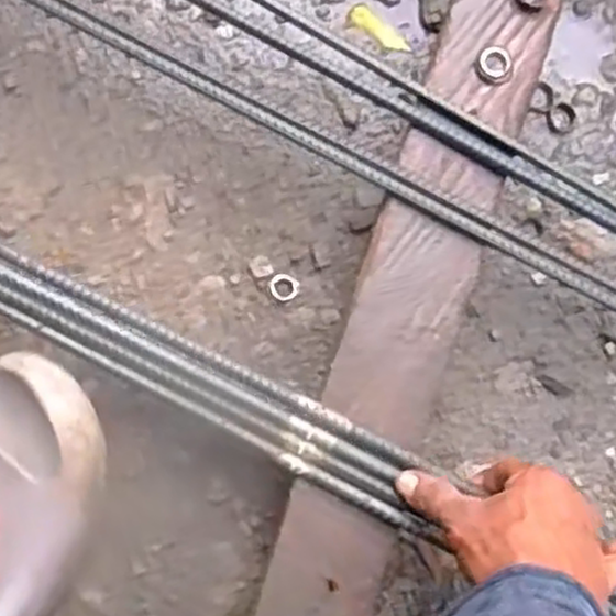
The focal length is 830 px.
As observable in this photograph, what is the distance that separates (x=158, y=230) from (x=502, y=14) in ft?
0.978

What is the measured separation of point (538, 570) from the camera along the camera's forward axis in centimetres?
42.5

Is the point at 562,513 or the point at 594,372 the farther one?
the point at 594,372

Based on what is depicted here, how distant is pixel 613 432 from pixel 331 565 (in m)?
0.236

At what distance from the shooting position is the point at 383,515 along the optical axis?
535 millimetres

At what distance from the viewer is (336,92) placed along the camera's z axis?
64.5 cm

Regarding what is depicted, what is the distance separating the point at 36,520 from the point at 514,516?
11.54 inches

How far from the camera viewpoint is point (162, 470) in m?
0.578

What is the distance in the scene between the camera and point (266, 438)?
538 mm

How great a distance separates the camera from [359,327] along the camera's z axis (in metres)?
0.558

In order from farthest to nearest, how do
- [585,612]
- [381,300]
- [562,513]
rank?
[381,300] → [562,513] → [585,612]

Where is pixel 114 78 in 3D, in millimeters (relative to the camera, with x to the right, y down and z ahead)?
(-152, -180, 643)

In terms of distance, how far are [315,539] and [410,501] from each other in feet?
0.226

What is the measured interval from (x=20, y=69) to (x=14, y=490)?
0.319m

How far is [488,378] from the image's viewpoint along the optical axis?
0.623 meters

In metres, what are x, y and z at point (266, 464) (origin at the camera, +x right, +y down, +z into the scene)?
(-0.029, 0.108, 0.587)

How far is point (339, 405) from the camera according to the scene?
1.808 ft

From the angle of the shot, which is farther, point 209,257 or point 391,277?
point 209,257

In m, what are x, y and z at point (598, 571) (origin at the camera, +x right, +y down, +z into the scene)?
(0.160, 0.144, 0.469)

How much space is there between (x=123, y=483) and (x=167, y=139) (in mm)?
258

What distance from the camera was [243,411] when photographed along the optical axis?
0.539 m

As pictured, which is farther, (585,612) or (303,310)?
(303,310)

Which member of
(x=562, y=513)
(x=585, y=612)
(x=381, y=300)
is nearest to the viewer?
(x=585, y=612)
